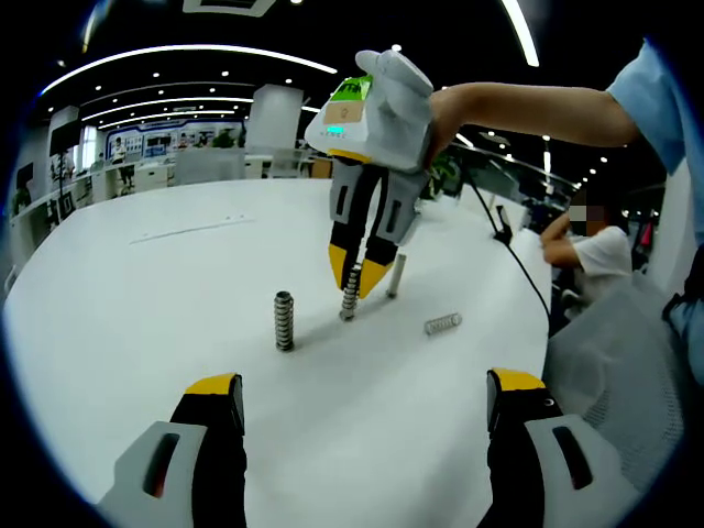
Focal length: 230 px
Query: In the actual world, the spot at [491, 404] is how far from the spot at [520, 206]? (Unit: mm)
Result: 1513 mm
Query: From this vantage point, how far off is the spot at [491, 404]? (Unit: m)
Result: 0.08 m
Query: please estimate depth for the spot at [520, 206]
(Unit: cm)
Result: 118 cm
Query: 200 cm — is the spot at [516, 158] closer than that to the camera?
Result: No
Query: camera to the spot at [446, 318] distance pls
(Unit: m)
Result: 0.27 m
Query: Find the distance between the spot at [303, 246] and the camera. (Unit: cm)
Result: 40 cm
